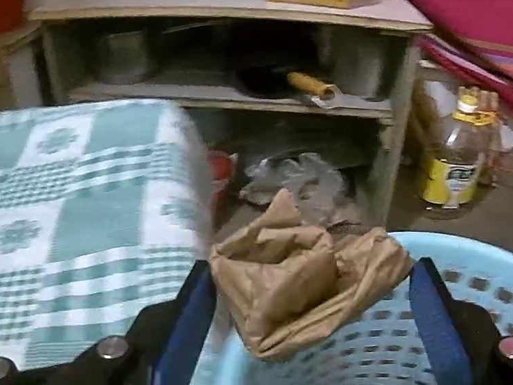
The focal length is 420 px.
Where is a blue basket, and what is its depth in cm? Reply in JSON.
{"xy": [376, 359], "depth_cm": 34.9}
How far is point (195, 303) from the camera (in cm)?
9.5
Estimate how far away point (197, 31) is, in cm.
101.3
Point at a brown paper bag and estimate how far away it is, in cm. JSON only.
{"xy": [292, 282], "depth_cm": 10.1}
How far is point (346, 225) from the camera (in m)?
1.03
